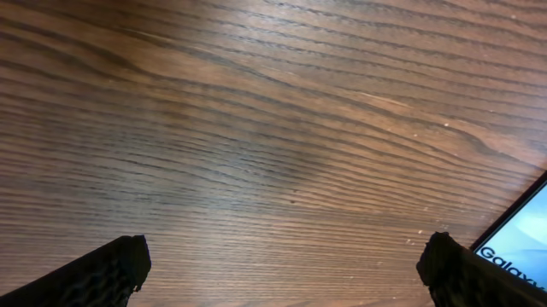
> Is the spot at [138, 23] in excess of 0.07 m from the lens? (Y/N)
Y
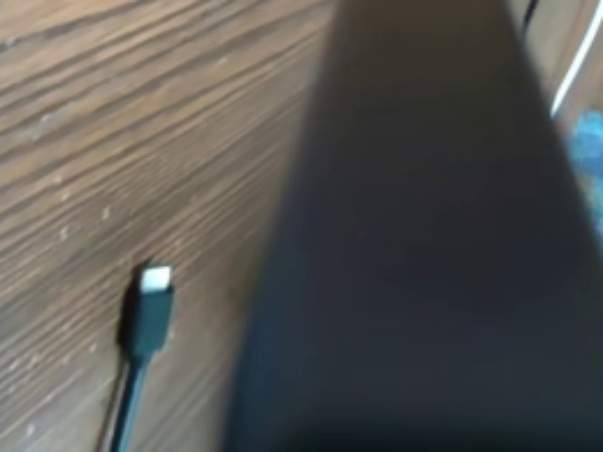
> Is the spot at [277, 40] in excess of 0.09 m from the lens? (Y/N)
Y
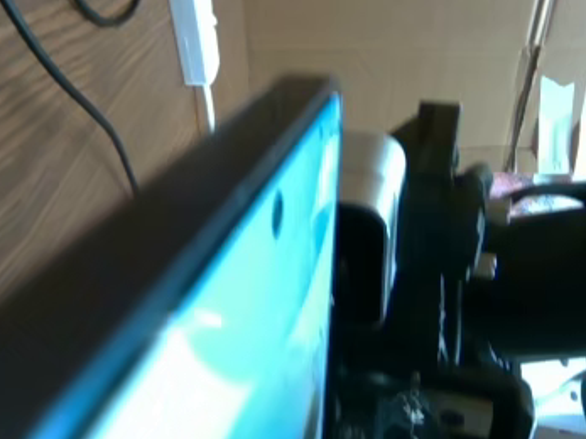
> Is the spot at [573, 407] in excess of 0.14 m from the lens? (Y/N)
Y
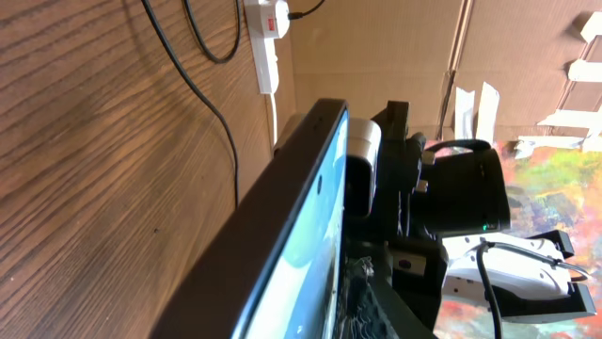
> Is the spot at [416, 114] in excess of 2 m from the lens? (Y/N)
N
